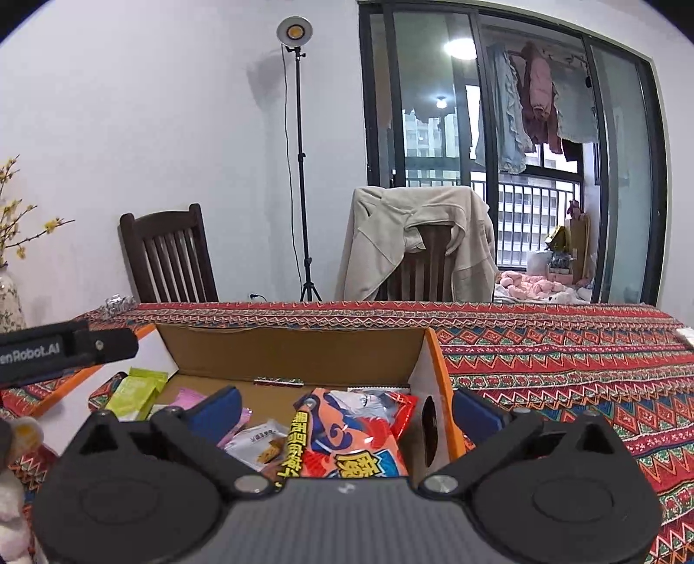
1. Which one is farther, camera-wise: the spot at pixel <365, 295> or the spot at pixel <589, 145>?
The spot at pixel <589, 145>.
2. quick check: the spot at pixel <606, 245> or the spot at pixel <563, 281> closer to cam?
The spot at pixel <606, 245>.
3. Estimate the true distance between the spot at pixel <563, 281> and the spot at pixel <589, 145>. Measure in centimeters.
~164 cm.
4. i need the depth for the spot at pixel <425, 419>
Measure in centimeters.
~23 cm.
5. How far from the camera would you say the spot at pixel <364, 139> is in centimeters?
~168 cm.
